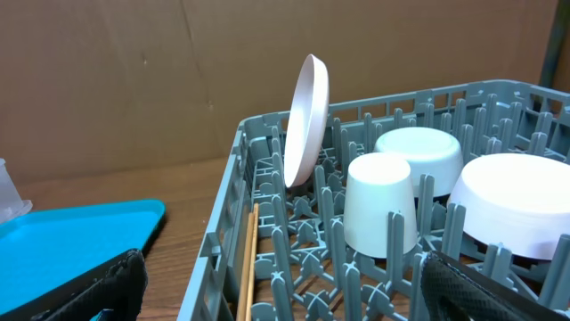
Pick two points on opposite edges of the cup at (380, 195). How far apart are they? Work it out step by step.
Actual span ≈ 10.1 cm
Edges: (380, 153), (380, 258)
Apparent span = 258 - 153 = 105 px
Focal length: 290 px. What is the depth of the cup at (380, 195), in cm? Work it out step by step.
Depth = focal length · actual span / apparent span = 290 · 10.1 / 105 = 27.9 cm
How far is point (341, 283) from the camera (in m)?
0.270
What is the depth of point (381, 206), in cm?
25.8
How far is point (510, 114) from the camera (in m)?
0.483
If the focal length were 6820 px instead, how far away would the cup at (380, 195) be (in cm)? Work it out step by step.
Depth = focal length · actual span / apparent span = 6820 · 10.1 / 105 = 656.0 cm
